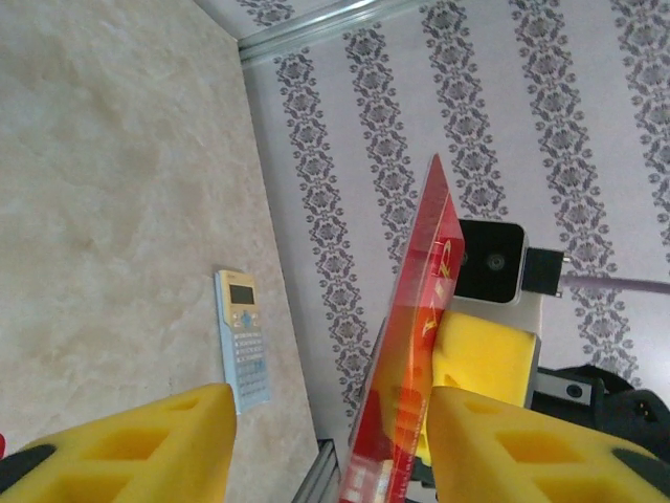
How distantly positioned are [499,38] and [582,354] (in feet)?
1.68

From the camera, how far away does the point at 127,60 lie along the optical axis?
40.6 cm

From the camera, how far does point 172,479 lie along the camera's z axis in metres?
0.06

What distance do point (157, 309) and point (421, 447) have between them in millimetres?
300

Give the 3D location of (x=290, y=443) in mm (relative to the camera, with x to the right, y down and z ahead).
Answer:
(-54, 270, 586)

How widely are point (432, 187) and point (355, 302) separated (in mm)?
634

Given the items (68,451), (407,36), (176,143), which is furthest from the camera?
(407,36)

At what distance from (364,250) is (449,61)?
1.126 ft

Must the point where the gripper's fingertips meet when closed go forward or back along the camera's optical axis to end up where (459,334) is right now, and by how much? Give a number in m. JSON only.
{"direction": "forward", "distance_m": 0.030}

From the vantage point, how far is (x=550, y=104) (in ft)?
2.08

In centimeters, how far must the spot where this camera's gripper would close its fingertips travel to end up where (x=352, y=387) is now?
67.0

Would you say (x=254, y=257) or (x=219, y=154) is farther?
(x=254, y=257)

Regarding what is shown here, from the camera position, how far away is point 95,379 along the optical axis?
0.982ft

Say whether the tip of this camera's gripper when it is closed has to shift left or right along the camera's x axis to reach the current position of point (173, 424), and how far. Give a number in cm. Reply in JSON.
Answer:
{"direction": "left", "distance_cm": 2.8}

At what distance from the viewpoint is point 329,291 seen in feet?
2.42

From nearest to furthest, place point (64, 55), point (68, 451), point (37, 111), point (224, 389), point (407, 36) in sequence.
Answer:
point (68, 451)
point (224, 389)
point (37, 111)
point (64, 55)
point (407, 36)

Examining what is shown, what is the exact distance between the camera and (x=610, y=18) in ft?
1.99

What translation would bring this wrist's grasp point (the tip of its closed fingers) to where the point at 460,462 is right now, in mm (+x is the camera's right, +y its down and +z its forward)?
(23, 3, -20)

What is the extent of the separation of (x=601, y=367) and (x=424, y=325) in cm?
66.0

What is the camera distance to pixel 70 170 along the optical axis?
31.5cm

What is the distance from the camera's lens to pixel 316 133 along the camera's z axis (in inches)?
29.07

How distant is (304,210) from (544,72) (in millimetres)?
446

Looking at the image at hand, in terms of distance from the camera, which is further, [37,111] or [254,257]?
[254,257]

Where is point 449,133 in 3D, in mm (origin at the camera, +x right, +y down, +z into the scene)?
(201, -200, 678)

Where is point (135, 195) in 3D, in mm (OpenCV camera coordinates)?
(-179, -55, 381)

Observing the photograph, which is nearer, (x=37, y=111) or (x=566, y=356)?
(x=37, y=111)

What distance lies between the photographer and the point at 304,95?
74.3 cm
